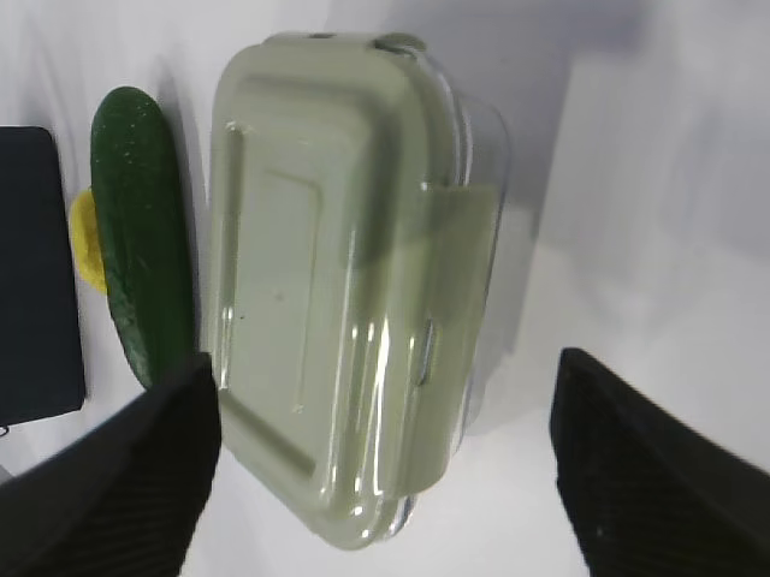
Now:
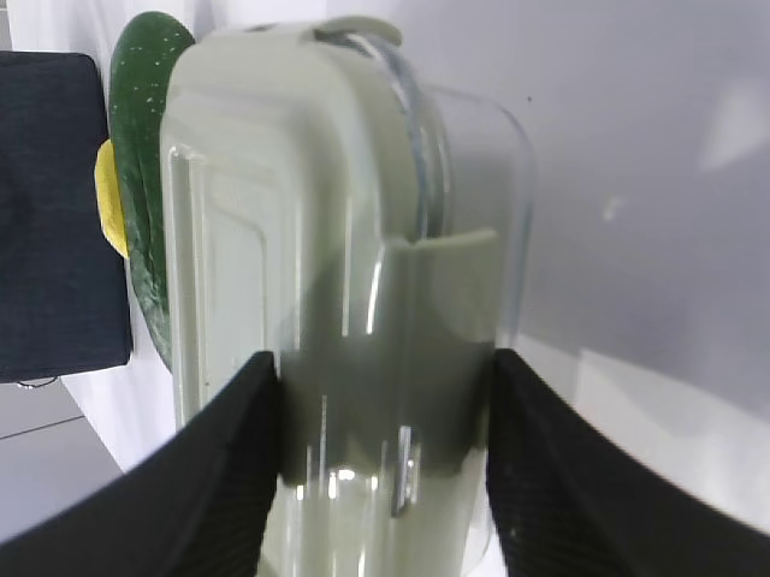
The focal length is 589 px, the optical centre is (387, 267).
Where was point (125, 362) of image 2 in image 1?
[79, 407]
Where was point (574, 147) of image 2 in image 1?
hidden
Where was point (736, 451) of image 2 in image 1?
[547, 320]
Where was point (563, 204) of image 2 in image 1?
hidden
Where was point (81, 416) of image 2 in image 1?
hidden
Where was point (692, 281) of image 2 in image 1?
[514, 224]
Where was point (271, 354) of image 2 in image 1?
moved
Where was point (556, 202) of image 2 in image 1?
hidden
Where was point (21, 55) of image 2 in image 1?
out of view
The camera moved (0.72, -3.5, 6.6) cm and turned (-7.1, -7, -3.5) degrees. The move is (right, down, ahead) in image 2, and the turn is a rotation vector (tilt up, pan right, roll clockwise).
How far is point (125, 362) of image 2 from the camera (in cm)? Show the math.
In image 1: (79, 407)
Lens distortion: small
Corrected for the turn = (79, 407) rotated by (7.1, 7, 3.5) degrees = (165, 311)
Disparity in y = 311 - 362 = -51 px
Pixels from centre = 311 - 267 = 44 px
Depth = (focal length · move down - pixels from centre · move ahead) / disparity = (589 · (-3.5) - 44 · 6.6) / (-51) = (-2061.5 - 290.4) / (-51) = -2351.9 / (-51) = 46.1 cm
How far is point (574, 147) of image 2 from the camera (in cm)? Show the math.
In image 1: hidden, so can't triangulate
Estimated depth ≈ 12.5 cm
